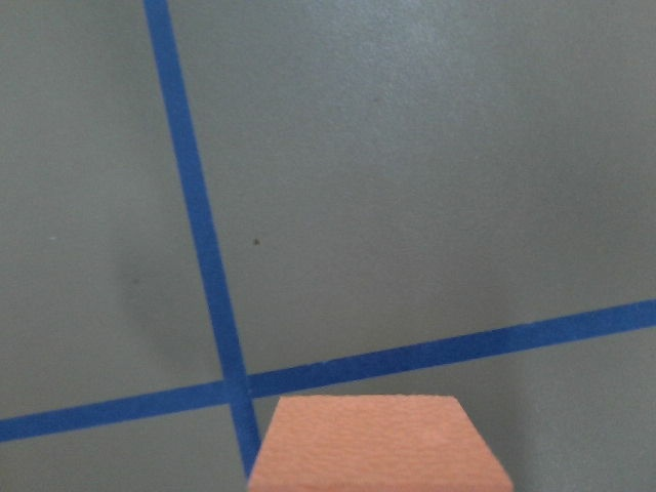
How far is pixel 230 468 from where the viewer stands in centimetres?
19.6

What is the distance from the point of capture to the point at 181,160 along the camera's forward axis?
195 millimetres

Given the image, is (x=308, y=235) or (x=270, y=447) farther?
(x=308, y=235)

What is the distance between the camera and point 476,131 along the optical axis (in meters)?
0.183

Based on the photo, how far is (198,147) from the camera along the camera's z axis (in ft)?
0.639

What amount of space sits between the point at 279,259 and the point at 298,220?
1.8cm

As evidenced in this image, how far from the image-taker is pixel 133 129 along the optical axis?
0.197m

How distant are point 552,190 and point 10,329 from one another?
0.763ft

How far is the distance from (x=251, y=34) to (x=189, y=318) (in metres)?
0.119

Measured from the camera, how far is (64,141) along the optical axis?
0.200 metres

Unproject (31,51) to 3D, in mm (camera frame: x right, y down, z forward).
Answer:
(-127, -82, 201)

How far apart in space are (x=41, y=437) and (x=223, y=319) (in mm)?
98

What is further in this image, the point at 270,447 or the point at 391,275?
the point at 391,275

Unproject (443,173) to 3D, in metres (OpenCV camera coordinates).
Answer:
(0.045, -0.028, 0.185)

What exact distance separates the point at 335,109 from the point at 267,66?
0.033 meters

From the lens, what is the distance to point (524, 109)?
181mm

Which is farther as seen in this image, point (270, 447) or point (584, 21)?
point (584, 21)

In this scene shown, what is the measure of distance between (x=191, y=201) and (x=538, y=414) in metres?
0.162

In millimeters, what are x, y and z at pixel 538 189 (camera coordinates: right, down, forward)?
(81, -21, 181)

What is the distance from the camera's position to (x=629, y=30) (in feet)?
0.577

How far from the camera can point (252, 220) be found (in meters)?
0.193
